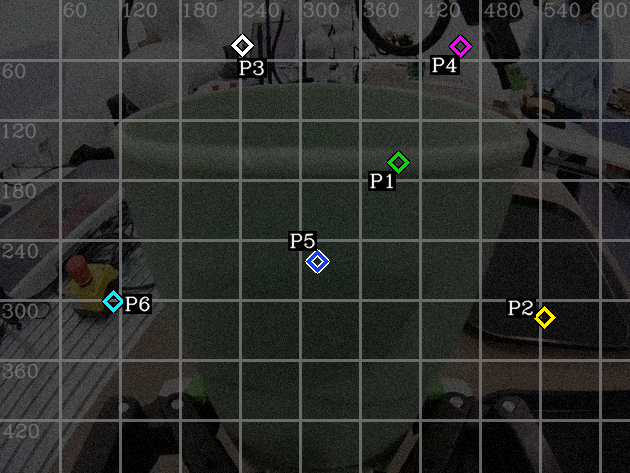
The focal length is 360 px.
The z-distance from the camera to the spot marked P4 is 373.9 cm.
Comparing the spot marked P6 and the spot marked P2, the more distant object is the spot marked P6.
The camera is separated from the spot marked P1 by 4.5 cm.
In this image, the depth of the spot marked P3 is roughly 338.7 cm.
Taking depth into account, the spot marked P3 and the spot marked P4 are 264.8 cm apart.
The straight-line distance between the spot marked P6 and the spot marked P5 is 62.4 cm.
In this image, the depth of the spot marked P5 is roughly 5.2 cm.
